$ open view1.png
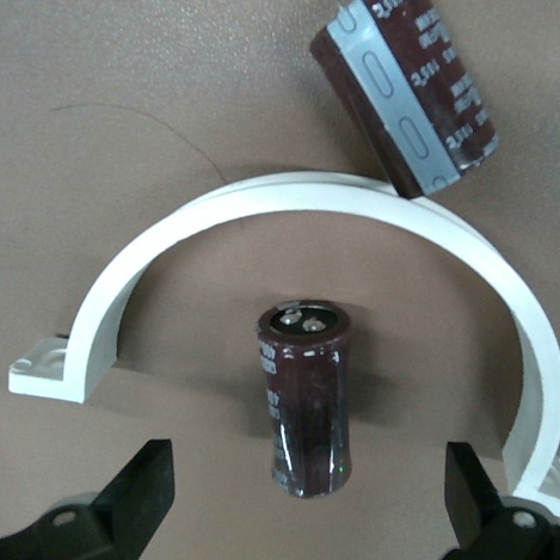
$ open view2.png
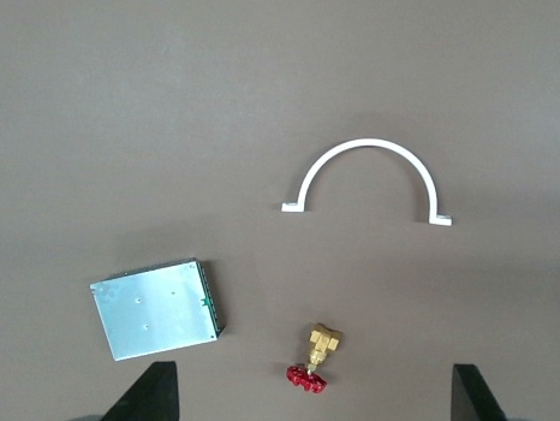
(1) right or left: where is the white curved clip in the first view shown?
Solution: left
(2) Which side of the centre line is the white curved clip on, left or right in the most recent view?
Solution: right
